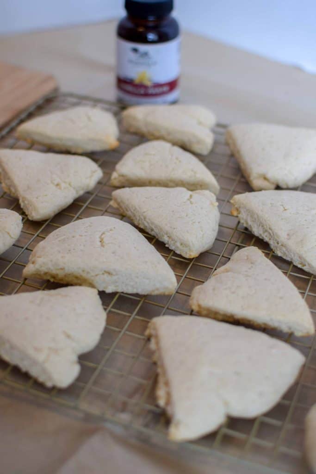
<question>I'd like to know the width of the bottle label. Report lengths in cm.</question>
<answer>5.9 cm</answer>
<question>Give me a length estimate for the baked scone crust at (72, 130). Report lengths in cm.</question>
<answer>8.9 cm</answer>
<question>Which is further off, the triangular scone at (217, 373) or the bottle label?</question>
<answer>the bottle label</answer>
